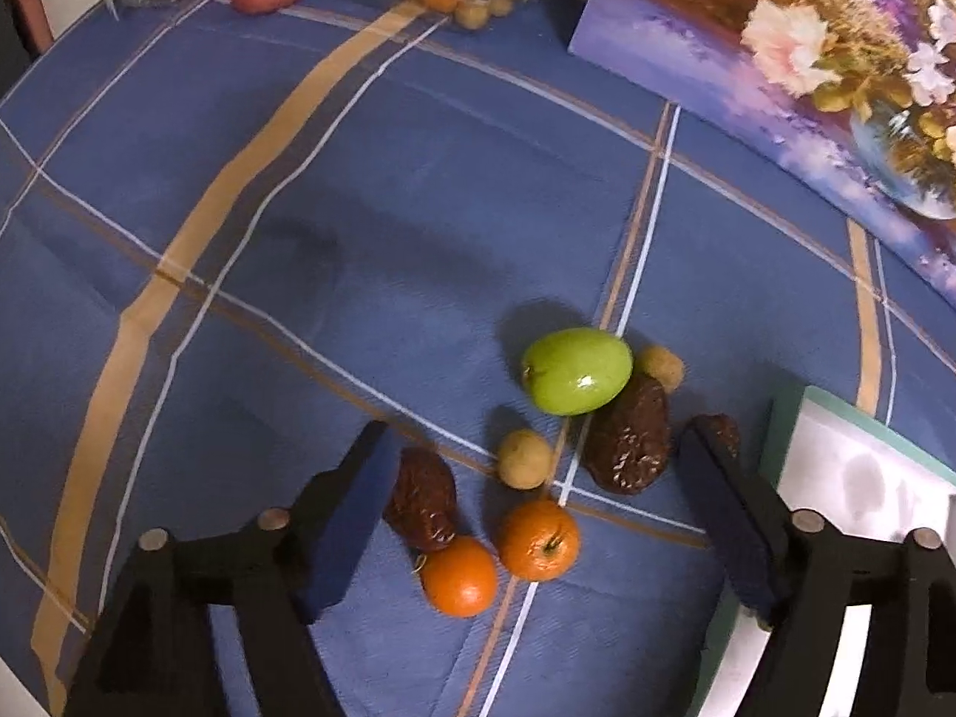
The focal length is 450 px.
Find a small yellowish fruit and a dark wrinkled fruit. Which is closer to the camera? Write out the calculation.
Small yellowish fruit: at (525, 459), depth: about 18.4 cm
Dark wrinkled fruit: at (423, 498), depth: about 15.6 cm
Compare the depths: 15.6 < 18.4
Closer to the camera: dark wrinkled fruit
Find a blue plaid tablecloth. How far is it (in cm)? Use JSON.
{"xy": [351, 199], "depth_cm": 22.8}
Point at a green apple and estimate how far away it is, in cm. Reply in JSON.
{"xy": [578, 370], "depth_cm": 19.3}
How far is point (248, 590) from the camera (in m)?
0.05
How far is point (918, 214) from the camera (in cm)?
31.0
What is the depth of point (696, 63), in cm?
29.9
